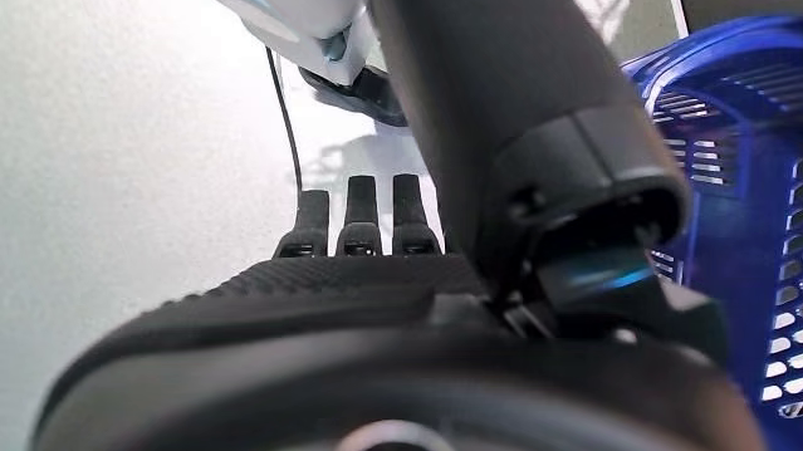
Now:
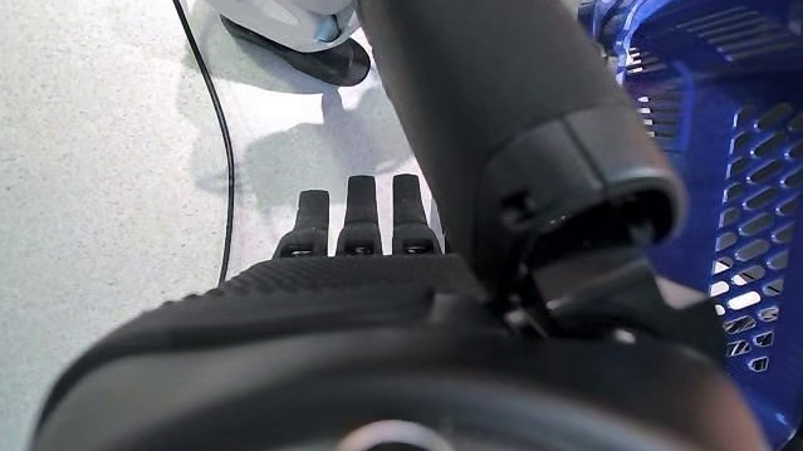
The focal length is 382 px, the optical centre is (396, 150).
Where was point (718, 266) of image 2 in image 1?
[778, 322]
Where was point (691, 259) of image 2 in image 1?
[750, 312]
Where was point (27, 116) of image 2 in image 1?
[145, 147]
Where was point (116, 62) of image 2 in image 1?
[215, 104]
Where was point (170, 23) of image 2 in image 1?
[258, 72]
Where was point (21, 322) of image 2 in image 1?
[128, 317]
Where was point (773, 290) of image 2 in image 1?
out of view
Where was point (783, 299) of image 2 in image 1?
out of view
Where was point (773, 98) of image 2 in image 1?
out of view
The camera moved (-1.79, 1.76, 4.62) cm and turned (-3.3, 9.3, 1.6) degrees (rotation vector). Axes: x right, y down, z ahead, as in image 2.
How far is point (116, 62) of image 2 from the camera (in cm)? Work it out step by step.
Match in image 1: (215, 104)
Lens distortion: small
Corrected for the turn = (215, 104) rotated by (3.3, -9.3, -1.6) degrees = (128, 82)
Shift in y = 82 - 62 = 20 px
Pixels from centre = 82 - 150 = -68 px
Depth = (focal length × move down - pixels from centre × move ahead) / shift = (382 × 1.76 - (-68) × 4.62) / 20 = (672.32 - (-314.16)) / 20 = 986.48 / 20 = 49.3 cm
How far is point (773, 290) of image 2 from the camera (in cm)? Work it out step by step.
Match in image 1: out of view, so can't triangulate
Depth ≈ 37.4 cm
